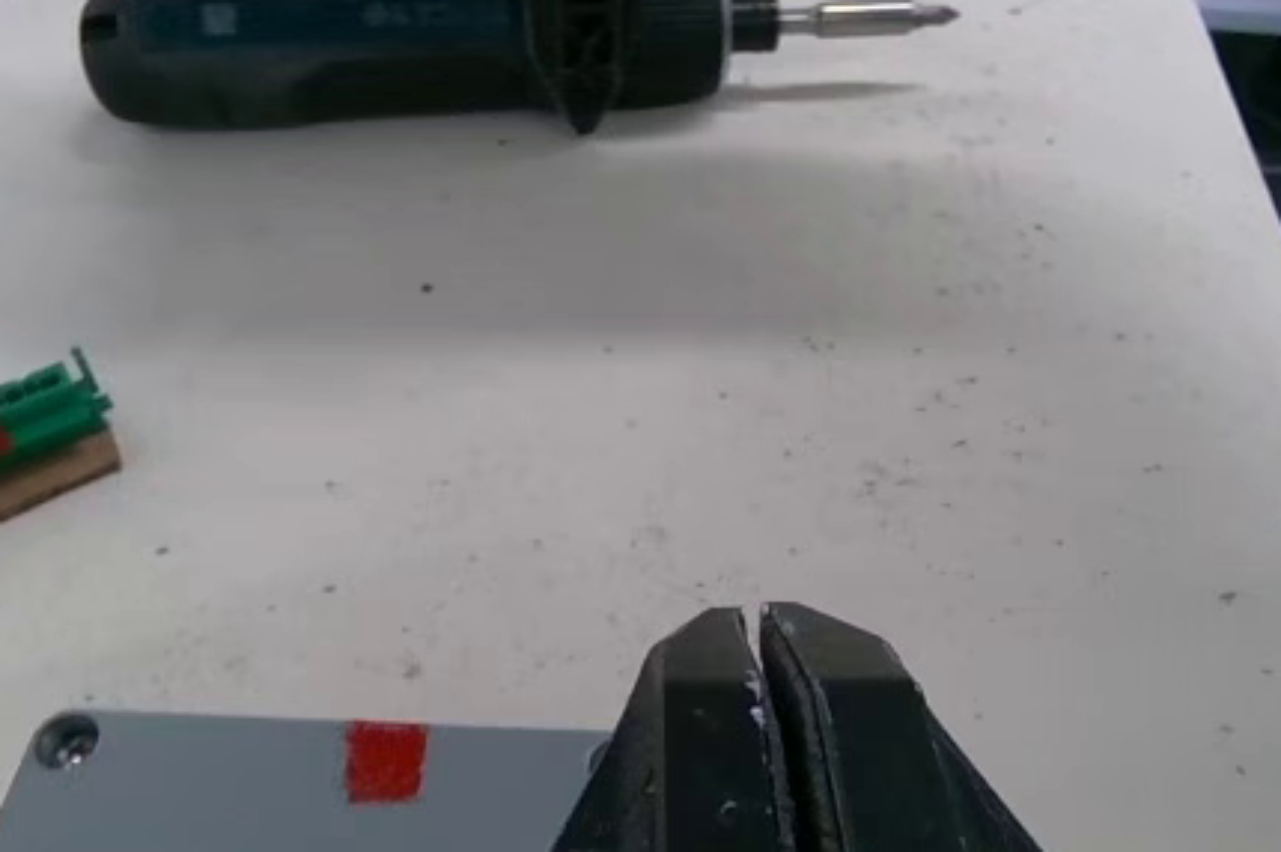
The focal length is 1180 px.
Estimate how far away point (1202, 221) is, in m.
0.297
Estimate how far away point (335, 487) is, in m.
0.241
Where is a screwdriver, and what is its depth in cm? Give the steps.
Pixel: (245, 46)
Edge pixels: (85, 67), (948, 23)
Size in the image = √((948 - 85)² + (67 - 23)²) = 864 px
True size ≈ 23.6 cm
Depth = focal length · true size / size in the image = 1180 · 23.6 / 864 = 32.2 cm
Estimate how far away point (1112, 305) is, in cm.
27.6
